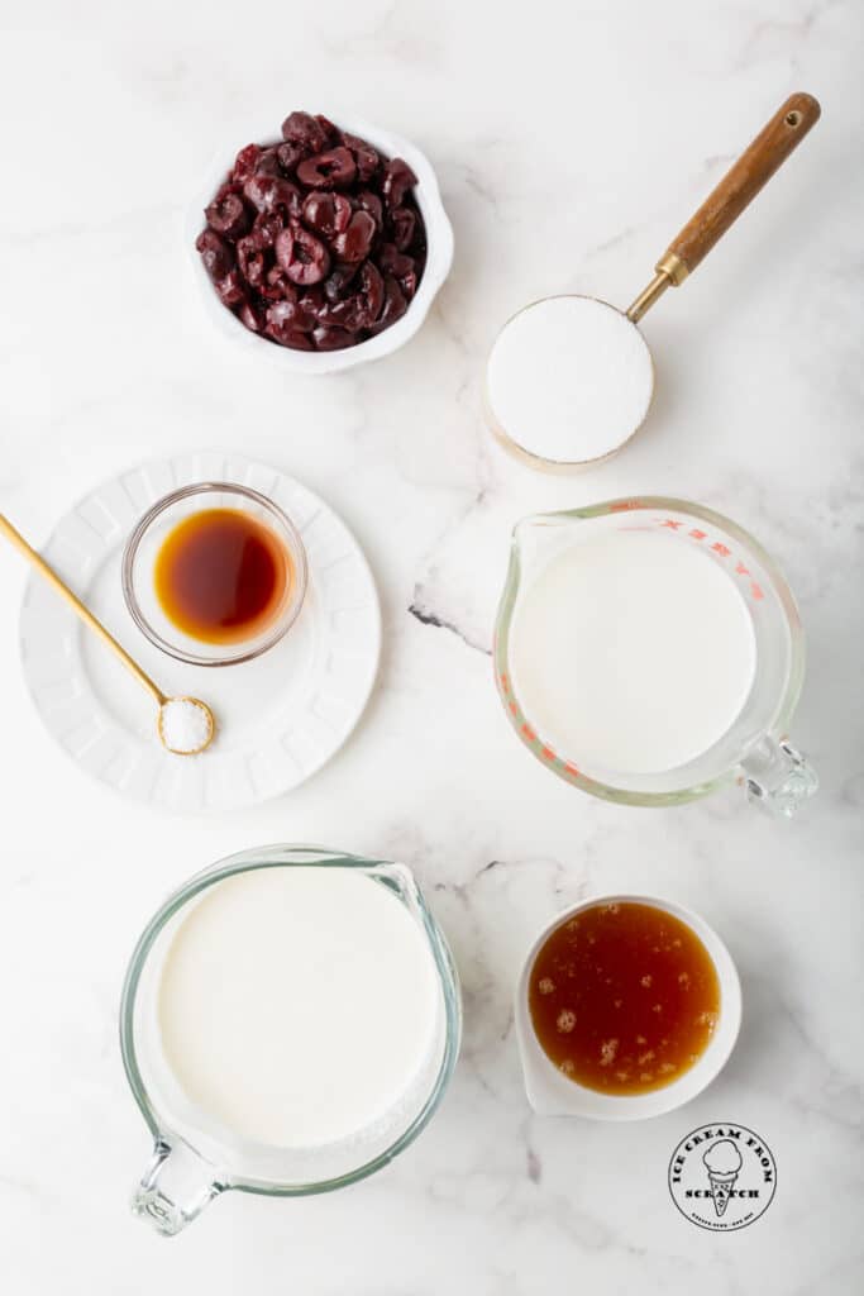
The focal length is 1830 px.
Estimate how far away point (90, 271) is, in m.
0.835
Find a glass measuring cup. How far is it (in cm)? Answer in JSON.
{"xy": [210, 1146], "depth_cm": 76.4}
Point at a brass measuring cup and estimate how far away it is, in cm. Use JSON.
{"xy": [663, 279], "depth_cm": 79.7}
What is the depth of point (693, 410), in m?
0.837
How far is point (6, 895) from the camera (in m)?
0.822
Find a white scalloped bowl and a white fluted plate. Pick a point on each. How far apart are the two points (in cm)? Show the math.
White scalloped bowl: pixel (371, 343), depth ≈ 79.9 cm
White fluted plate: pixel (240, 697), depth ≈ 81.3 cm
Offset in the image plane ≈ 16.6 cm
Depth offset = 81.3 - 79.9 = 1.4 cm
Straight-line distance = sqrt(offset in the image plane^2 + depth offset^2) = sqrt(16.6^2 + 1.4^2) = 16.7 cm
